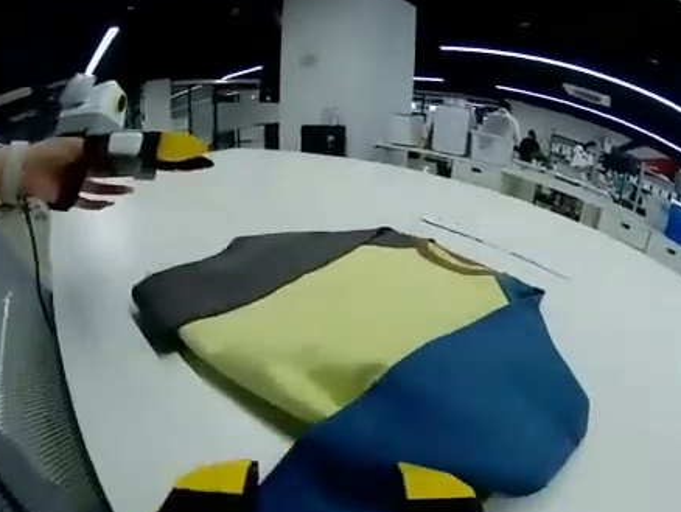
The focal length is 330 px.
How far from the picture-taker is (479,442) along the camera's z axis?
0.436 feet

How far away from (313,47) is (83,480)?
3462 mm

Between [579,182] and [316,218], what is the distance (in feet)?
16.700

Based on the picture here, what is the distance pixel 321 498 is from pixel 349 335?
136 millimetres

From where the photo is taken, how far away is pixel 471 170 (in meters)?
2.213

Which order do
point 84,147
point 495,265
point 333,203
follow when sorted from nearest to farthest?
point 84,147 < point 495,265 < point 333,203

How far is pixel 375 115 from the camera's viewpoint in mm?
2954

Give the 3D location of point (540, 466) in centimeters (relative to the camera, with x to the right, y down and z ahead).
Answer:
(10.6, 10.1, 11.9)

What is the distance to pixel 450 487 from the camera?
0.078 m

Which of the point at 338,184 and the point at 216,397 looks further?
the point at 338,184

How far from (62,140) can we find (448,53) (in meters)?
6.057

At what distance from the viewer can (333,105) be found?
282.8cm

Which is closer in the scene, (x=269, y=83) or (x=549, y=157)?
(x=269, y=83)

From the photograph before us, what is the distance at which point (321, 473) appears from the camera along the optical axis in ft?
0.435

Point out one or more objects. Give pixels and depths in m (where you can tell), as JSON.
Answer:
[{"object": "white tabletop", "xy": [675, 427]}, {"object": "garment", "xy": [380, 364], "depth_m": 0.181}]

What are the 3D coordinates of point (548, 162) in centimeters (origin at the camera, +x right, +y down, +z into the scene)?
(337.7, -166.7, 446.8)

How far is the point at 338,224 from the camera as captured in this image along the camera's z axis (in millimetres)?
517

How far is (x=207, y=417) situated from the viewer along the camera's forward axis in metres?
0.169
